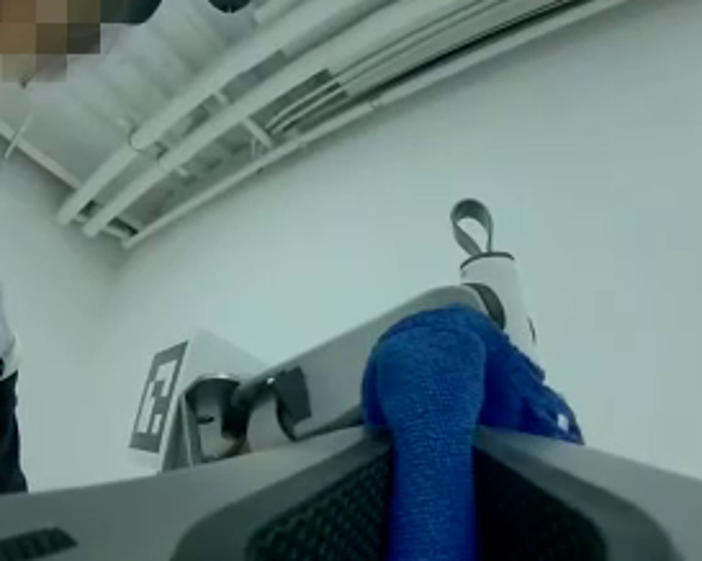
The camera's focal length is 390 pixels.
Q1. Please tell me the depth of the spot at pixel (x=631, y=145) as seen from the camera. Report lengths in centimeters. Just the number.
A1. 84.2

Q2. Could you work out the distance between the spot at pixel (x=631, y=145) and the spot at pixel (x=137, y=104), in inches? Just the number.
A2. 91.4

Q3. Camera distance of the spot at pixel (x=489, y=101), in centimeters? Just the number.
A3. 124.5

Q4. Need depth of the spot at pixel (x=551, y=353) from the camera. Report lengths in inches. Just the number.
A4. 30.5

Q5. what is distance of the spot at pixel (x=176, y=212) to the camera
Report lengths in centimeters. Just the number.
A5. 224.0

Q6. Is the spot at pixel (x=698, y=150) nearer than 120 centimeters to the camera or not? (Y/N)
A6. Y

